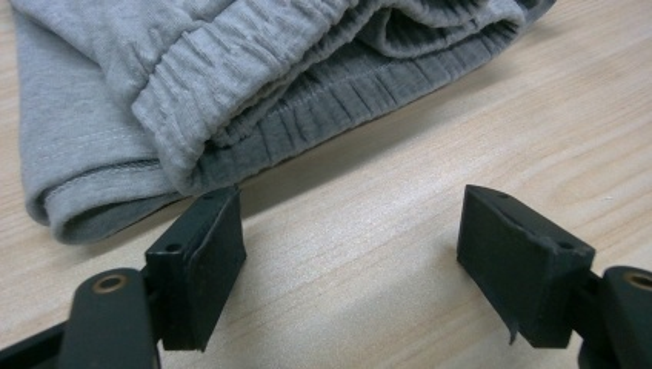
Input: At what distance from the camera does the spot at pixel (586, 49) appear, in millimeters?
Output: 161
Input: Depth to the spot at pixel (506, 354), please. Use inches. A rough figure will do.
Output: 4
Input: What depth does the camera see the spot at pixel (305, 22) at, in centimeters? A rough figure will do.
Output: 9
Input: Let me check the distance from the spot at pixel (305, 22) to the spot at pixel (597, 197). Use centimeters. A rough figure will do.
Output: 12
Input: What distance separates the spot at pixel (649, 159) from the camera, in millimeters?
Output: 128
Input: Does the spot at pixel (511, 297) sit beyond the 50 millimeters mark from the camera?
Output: Yes
